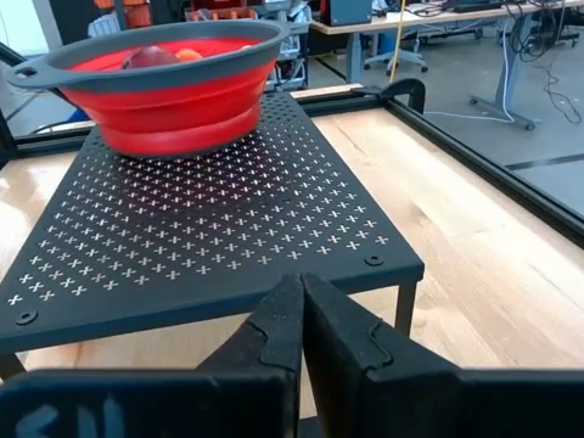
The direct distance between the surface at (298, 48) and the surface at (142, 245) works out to 2252 millimetres.
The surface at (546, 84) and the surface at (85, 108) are 4147 millimetres apart.
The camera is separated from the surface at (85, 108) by 262 millimetres.
